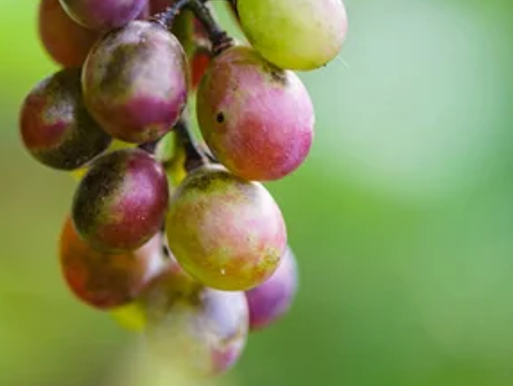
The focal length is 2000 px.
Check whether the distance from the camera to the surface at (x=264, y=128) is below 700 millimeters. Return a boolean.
True
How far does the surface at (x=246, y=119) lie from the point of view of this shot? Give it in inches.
That's 11.4 inches.
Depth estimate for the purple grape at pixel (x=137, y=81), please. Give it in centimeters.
I'd say 28.1 centimeters.
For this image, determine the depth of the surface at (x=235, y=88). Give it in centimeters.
That's 29.2 centimeters.
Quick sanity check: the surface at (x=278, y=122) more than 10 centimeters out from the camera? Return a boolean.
True
